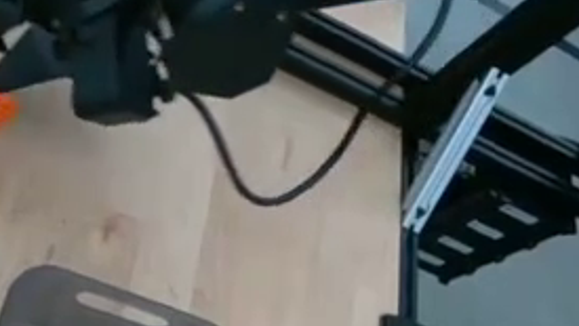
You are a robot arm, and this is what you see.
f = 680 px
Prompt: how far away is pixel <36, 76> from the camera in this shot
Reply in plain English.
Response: From where the picture was taken, pixel <36, 76> is about 45.0 centimetres away.

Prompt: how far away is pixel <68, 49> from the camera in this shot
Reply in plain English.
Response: From where the picture was taken, pixel <68, 49> is about 38.5 centimetres away.

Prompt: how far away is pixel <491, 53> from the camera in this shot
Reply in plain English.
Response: From where the picture was taken, pixel <491, 53> is about 63.4 centimetres away.

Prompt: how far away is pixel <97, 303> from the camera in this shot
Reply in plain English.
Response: From where the picture was taken, pixel <97, 303> is about 36.6 centimetres away.

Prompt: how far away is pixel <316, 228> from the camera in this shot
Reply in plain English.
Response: From where the picture was taken, pixel <316, 228> is about 58.6 centimetres away.

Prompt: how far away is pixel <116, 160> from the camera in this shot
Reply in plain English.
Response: From where the picture was taken, pixel <116, 160> is about 50.4 centimetres away.

